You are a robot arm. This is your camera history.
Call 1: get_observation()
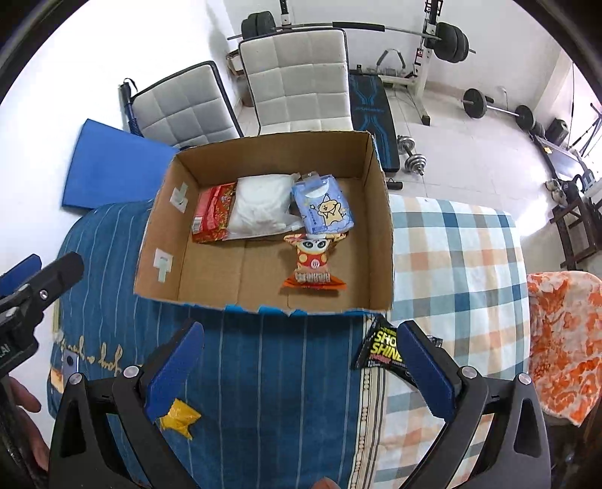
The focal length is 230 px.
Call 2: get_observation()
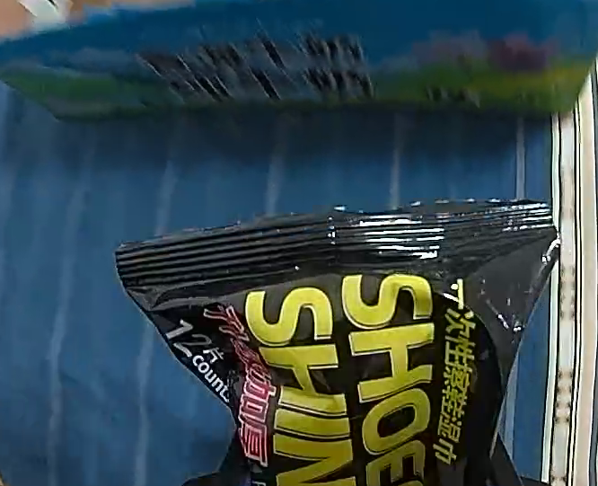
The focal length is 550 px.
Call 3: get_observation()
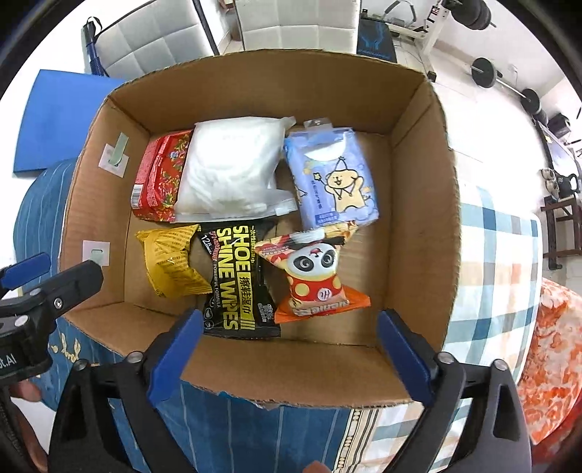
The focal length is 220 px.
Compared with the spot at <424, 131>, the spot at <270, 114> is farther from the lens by 65 millimeters.
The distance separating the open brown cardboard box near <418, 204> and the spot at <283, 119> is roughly 161 millimeters.
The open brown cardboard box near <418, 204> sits 179 millimeters from the camera.
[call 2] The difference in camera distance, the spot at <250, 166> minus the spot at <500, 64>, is 82 millimeters.
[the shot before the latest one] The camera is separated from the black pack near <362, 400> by 92 millimeters.
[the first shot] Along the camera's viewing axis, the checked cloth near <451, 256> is 336 millimeters out.
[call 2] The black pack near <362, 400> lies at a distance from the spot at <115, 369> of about 259 millimeters.
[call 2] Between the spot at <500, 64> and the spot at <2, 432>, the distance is 374 millimeters.
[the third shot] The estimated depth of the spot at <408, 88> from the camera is 154 millimeters.
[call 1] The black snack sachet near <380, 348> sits 302 millimeters from the camera.
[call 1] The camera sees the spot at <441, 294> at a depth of 317 millimeters.
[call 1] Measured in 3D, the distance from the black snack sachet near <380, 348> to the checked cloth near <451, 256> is 196 millimeters.
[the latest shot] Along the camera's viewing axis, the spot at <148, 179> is 211 millimeters out.
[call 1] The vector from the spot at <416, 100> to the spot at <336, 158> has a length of 1971 millimeters.
